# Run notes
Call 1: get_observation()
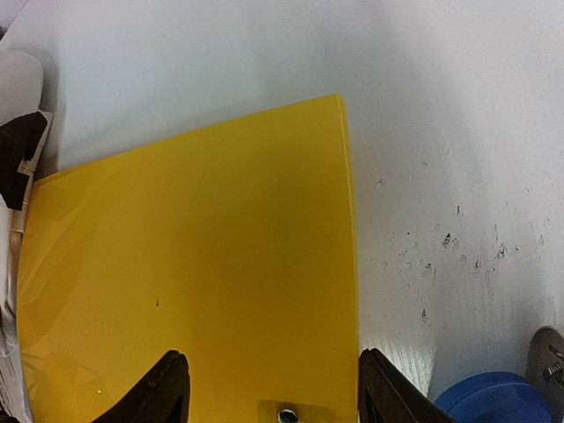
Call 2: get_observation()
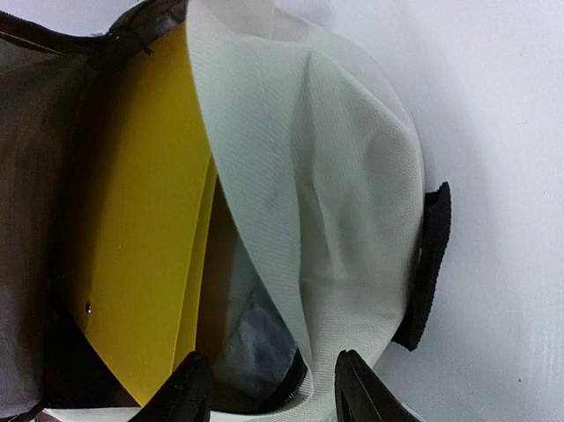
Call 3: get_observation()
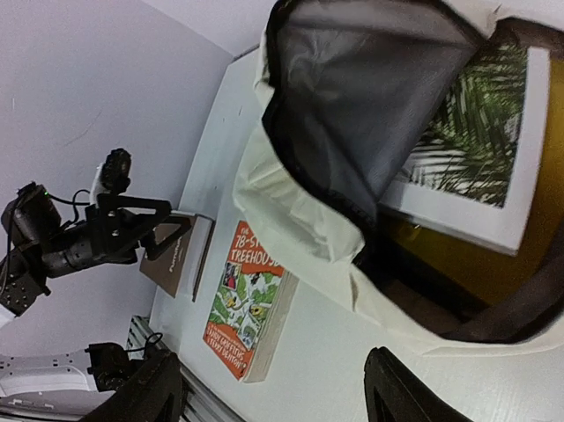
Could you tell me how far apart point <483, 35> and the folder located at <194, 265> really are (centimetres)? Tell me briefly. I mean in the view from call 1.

Somewhere around 16.7 centimetres.

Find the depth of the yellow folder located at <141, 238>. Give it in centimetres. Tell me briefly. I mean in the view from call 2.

Roughly 15.2 centimetres from the viewpoint.

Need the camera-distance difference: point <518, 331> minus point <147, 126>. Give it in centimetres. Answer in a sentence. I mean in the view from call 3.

Depth difference is -50.9 centimetres.

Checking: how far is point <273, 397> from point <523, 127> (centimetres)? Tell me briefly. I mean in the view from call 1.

Roughly 15.7 centimetres.

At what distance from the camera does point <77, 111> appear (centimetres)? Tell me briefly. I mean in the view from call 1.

Maybe 18.6 centimetres.

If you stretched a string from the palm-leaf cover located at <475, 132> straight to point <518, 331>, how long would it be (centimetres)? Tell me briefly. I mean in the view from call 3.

Looks like 14.8 centimetres.

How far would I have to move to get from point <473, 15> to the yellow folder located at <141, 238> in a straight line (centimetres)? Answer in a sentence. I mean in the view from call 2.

They're about 22.7 centimetres apart.

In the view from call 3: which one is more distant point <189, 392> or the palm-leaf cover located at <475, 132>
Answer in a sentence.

Point <189, 392> is the more distant one.

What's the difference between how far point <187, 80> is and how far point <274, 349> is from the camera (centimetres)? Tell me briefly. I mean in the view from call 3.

Approximately 36.3 centimetres.

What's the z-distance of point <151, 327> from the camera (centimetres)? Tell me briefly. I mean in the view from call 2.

About 13.7 centimetres.

